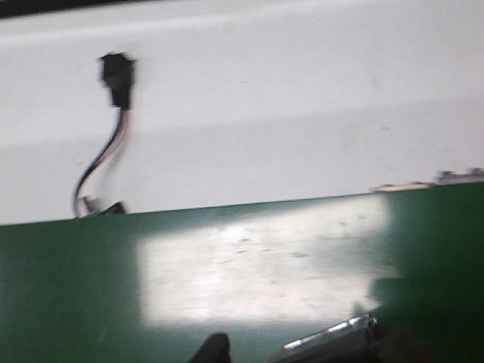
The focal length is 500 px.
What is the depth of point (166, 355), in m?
0.272
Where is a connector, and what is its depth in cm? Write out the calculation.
Position in the image: (116, 65)
Opposite edges: (117, 53), (117, 106)
Apparent size = 106 - 53 = 53 px
True size ≈ 3.8 cm
Distance from the camera = focal length * true size / apparent size = 500 * 3.8 / 53 = 35.8 cm
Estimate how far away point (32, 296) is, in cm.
29.2
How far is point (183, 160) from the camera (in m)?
0.356
